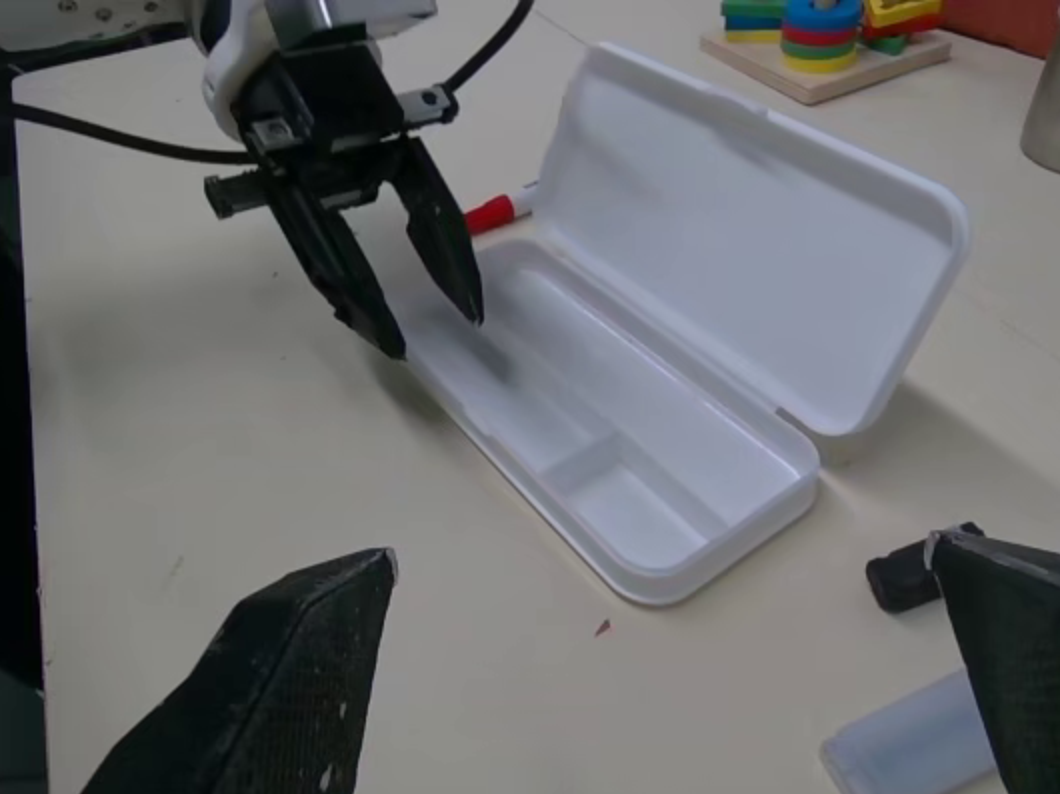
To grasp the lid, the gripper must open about 9.3 centimetres.
